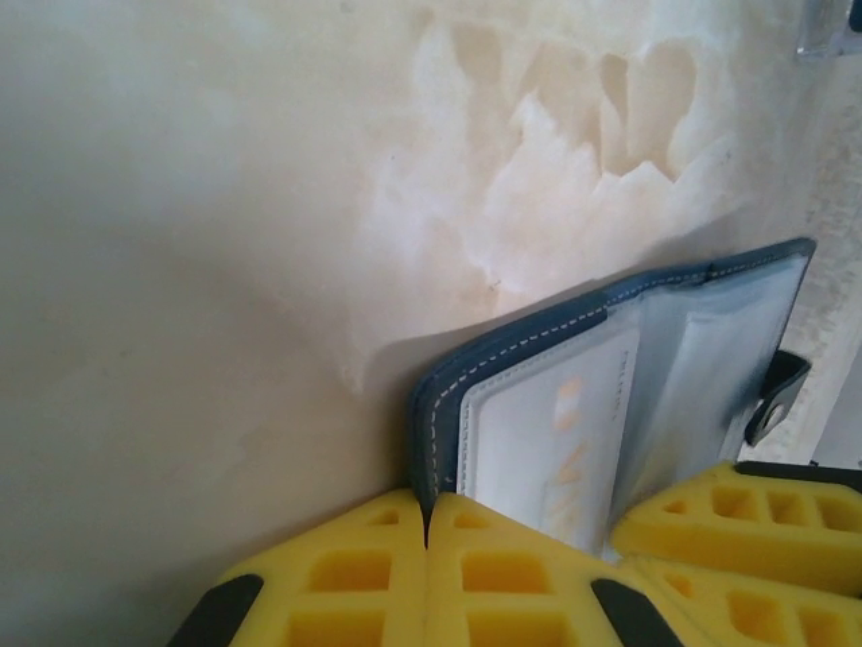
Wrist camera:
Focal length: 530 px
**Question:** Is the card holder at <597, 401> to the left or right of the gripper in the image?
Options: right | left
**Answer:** right

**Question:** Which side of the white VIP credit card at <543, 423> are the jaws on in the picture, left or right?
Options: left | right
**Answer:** left

